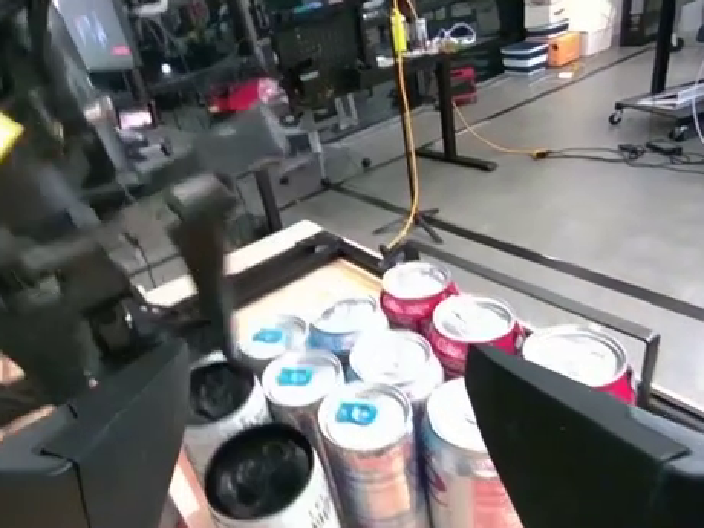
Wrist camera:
The red can located at column 418, row 283: which way does the placed can located at column 571, row 349 have to move to get there, right or left?
=> Left.
Would the fingertips undershoot the placed can located at column 571, row 349 if the gripper advanced 9 cm? True or false?
=> True.
If the camera-carrying gripper advances 18 cm, do the fingertips stop short of the point even with the red can located at column 418, row 283? True or false?
=> True.
